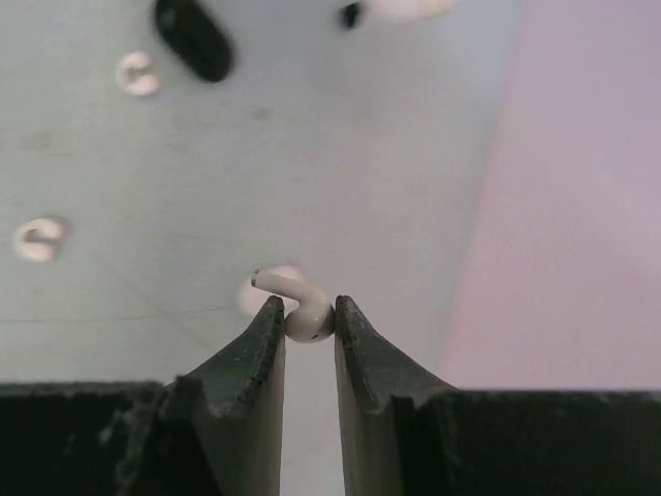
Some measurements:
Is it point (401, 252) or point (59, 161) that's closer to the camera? point (59, 161)
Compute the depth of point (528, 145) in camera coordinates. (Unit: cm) 65.9
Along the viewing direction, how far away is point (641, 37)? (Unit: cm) 57.2
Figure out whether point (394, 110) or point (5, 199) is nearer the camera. point (5, 199)
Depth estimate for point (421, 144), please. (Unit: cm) 55.4
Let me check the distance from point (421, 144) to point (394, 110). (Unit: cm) 7.5
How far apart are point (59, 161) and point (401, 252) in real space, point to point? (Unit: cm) 40.6
